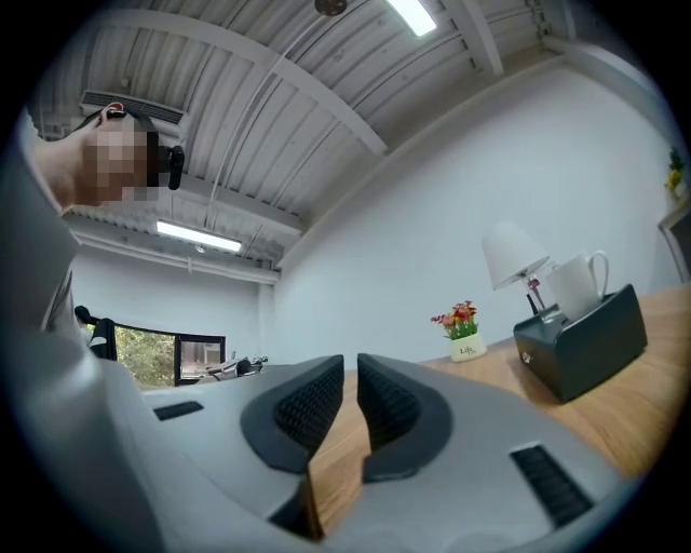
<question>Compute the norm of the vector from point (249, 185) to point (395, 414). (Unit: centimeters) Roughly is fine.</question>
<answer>258cm</answer>
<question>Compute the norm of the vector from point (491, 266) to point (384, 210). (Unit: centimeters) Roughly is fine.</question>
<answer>131cm</answer>
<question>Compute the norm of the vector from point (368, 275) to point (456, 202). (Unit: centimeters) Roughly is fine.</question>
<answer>101cm</answer>
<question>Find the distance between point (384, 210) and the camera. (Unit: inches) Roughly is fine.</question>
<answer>62in</answer>
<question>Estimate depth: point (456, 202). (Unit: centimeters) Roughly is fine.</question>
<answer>108cm</answer>
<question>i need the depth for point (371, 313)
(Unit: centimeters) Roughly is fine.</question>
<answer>149cm</answer>
